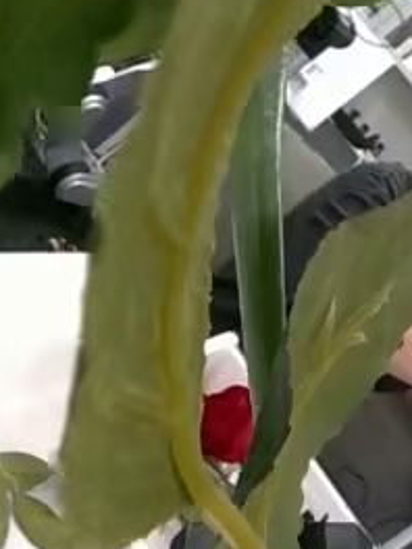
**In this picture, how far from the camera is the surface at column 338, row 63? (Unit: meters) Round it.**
2.8

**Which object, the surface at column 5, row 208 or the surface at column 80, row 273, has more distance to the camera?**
surface at column 5, row 208

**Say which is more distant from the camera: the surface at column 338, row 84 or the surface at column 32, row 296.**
surface at column 338, row 84

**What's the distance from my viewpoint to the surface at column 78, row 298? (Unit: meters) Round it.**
1.0

